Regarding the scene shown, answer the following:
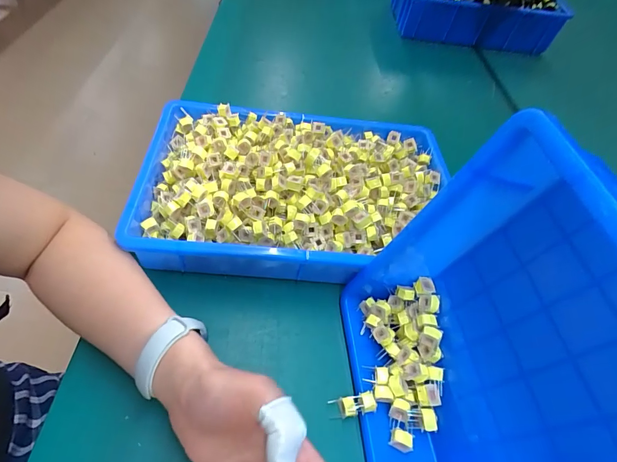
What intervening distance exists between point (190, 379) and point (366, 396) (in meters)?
0.153

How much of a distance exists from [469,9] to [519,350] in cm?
75.8

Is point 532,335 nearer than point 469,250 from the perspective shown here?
Yes

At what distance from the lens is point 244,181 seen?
39.4 centimetres

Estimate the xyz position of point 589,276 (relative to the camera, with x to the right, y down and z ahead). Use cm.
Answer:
(16.5, 2.7, 23.5)

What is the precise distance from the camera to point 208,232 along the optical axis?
352mm

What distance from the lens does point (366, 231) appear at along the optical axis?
38.1 centimetres

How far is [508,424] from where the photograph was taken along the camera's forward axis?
0.266 metres

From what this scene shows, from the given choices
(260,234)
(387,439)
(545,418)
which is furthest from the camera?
(260,234)

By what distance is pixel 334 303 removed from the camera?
0.392m

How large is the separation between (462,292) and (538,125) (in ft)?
0.497

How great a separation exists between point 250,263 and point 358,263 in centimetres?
10.7

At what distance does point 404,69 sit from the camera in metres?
0.934

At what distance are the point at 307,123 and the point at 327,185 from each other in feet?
0.393

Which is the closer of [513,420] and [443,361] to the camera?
[513,420]

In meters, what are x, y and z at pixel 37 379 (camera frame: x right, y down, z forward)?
(-0.331, 0.182, 0.408)

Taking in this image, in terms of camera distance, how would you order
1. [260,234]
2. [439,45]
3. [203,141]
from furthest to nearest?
[439,45] > [203,141] > [260,234]

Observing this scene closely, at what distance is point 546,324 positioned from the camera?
25.5 centimetres

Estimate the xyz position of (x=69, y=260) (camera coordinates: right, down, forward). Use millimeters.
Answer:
(-214, 27, 301)

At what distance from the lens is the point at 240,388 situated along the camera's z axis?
0.737 feet

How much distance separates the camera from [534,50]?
2.828ft

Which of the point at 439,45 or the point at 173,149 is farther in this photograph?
the point at 439,45

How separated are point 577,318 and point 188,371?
24.9 cm
